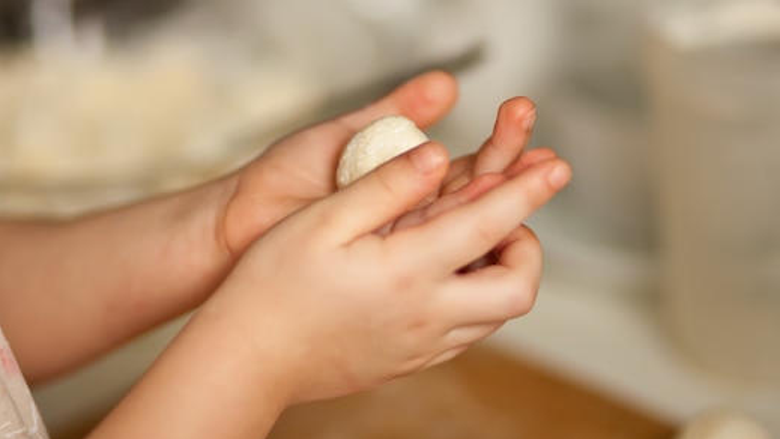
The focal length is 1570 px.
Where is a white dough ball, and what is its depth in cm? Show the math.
Pixel: (377, 146)
Opposite edges: (335, 175), (415, 124)
Span in pixels = √((415 - 335)² + (175 - 124)²) = 95 px
Real span ≈ 3.1 cm
Distance = focal length × real span / span in pixels = 1570 × 3.1 / 95 = 51.2 cm
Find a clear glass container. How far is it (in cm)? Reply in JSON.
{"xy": [765, 166], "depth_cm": 66.6}
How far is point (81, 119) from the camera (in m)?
0.837
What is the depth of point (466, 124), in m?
0.660
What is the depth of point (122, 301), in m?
0.557
